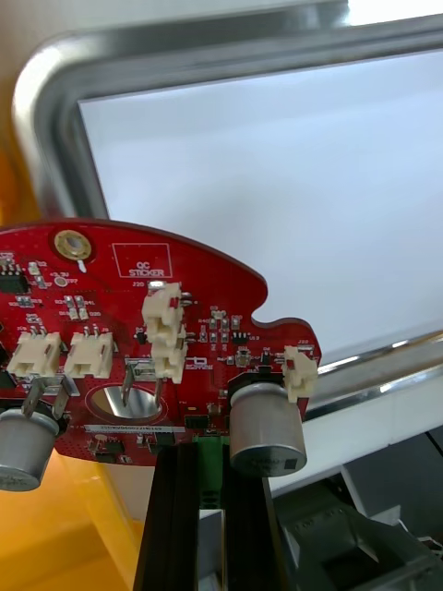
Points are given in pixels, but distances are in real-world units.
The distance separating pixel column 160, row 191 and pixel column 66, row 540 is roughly 0.292 m.
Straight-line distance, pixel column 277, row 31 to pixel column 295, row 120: 0.054 m.
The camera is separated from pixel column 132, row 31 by 0.152 m.
